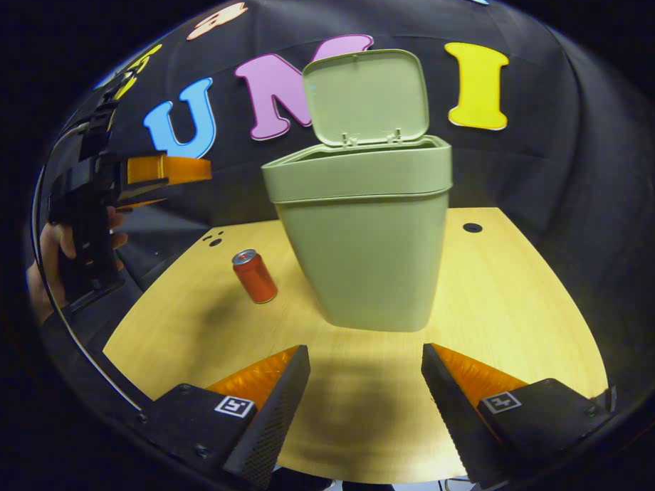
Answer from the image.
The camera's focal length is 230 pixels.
Input: Which has the lower depth value, the wooden table near column 518, row 304 or the red pop can near column 254, row 276?
Output: The wooden table.
Input: Which has the lower depth value, the pale green bin near column 362, row 240 or the spot at column 529, row 290?
Output: The pale green bin near column 362, row 240.
Input: Which has the lower depth value, the spot at column 525, row 376 or the spot at column 207, row 343?
Output: The spot at column 525, row 376.
Input: Which has the lower depth value, the spot at column 379, row 196 or the spot at column 446, row 354?
Output: The spot at column 446, row 354.
Input: Tell me the distance between the camera and the spot at column 297, row 184.
Output: 8.4 inches.
